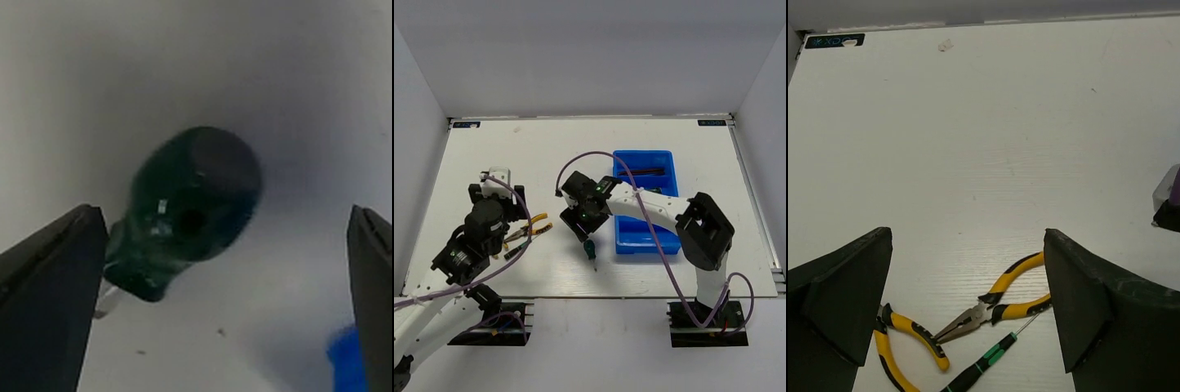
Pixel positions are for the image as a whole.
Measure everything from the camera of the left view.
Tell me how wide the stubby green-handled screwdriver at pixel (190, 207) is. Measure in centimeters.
3.3 centimeters
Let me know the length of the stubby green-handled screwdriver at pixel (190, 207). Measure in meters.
0.060 meters
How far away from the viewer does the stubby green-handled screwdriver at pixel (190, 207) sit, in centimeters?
17.2 centimeters
